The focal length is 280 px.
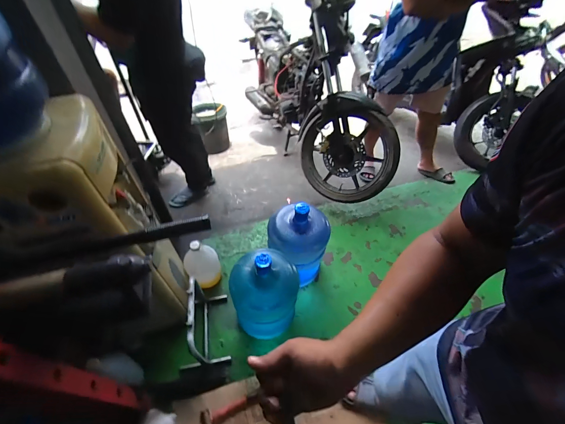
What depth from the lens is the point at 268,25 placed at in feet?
6.28

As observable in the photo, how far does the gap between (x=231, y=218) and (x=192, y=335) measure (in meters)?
0.81

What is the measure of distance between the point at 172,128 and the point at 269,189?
0.71m

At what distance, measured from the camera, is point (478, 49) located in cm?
175.8

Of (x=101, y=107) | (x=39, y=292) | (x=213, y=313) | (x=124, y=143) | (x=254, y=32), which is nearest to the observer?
(x=39, y=292)

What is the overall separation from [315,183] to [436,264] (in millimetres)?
1260

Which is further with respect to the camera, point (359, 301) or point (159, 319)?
point (359, 301)

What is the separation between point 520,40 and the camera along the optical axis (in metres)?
1.73

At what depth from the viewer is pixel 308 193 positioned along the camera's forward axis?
1.82 m

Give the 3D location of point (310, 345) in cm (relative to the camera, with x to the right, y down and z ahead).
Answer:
(3.6, 17.5, 37.1)

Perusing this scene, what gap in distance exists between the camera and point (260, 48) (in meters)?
1.87

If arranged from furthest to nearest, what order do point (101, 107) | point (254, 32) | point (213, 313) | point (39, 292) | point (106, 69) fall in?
point (254, 32)
point (106, 69)
point (213, 313)
point (101, 107)
point (39, 292)

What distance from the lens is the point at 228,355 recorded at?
1.17m

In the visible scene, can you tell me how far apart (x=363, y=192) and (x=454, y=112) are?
981mm

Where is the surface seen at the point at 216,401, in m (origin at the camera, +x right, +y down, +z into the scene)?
(-0.243, 0.702, 1.050)

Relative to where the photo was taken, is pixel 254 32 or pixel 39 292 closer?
pixel 39 292

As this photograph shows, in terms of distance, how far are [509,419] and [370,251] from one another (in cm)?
123.2

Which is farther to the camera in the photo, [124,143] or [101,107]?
[124,143]

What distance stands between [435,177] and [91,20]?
1963 mm

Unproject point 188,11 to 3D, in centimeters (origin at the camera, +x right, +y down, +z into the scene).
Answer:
(-39.3, -84.1, 119.2)

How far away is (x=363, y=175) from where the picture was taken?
6.306 feet

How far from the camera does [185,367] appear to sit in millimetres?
1118

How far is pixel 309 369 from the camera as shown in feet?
1.19
